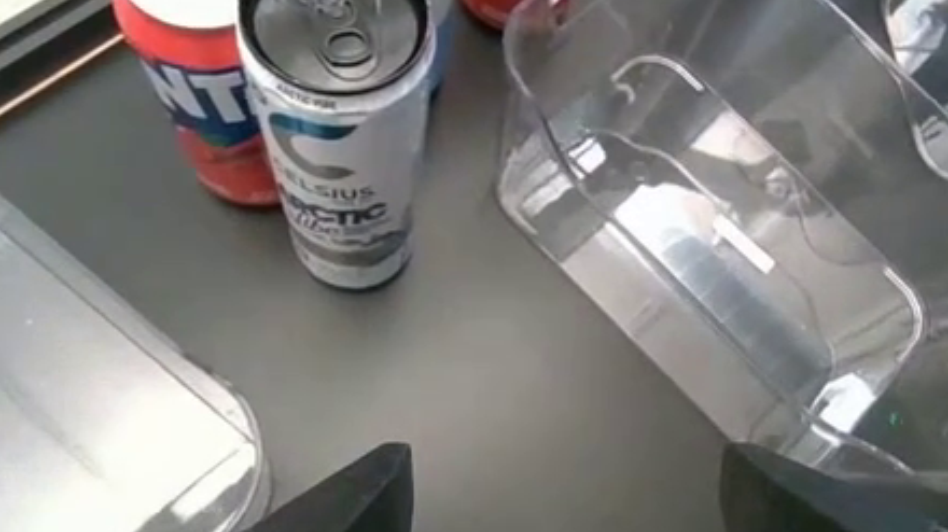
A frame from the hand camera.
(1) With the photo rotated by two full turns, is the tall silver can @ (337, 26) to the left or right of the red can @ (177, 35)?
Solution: right
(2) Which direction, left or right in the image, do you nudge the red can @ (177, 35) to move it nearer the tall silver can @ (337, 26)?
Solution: right
